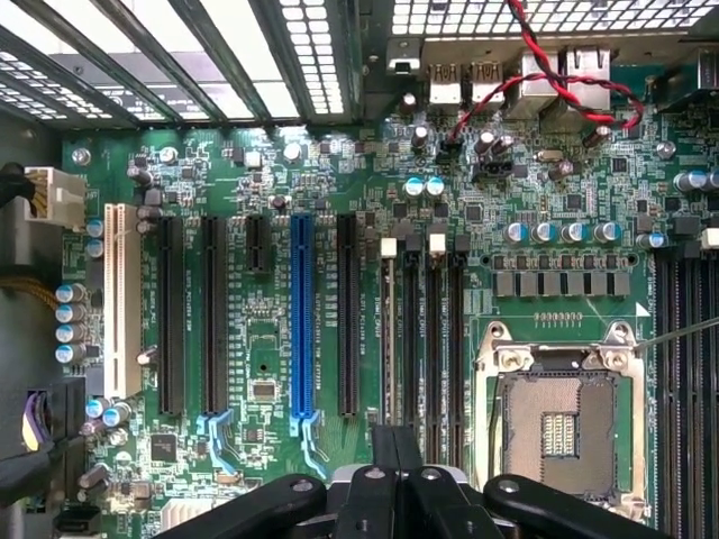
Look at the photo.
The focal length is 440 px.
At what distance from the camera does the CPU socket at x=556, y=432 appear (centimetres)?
20 centimetres
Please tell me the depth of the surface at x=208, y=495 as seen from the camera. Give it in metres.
0.21 metres
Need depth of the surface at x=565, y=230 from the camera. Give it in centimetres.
20 centimetres
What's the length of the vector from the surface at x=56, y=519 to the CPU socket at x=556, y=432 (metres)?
0.23 metres
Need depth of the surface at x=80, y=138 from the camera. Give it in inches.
8 inches
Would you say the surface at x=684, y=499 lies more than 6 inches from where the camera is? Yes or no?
yes
